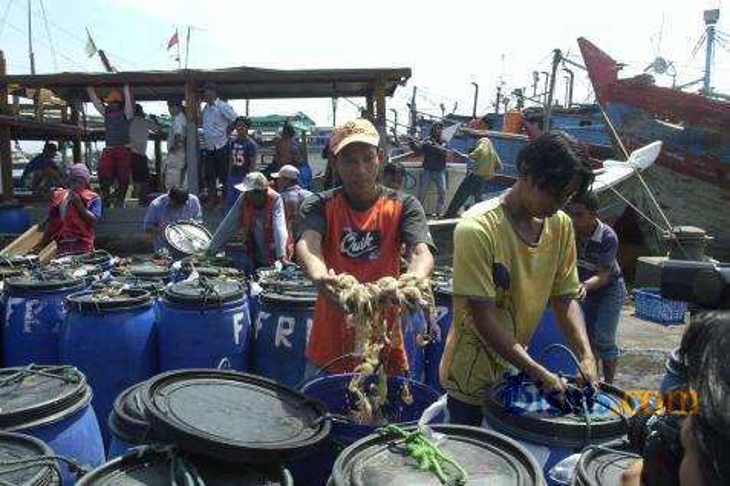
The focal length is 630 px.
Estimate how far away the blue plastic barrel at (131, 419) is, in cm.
272.1
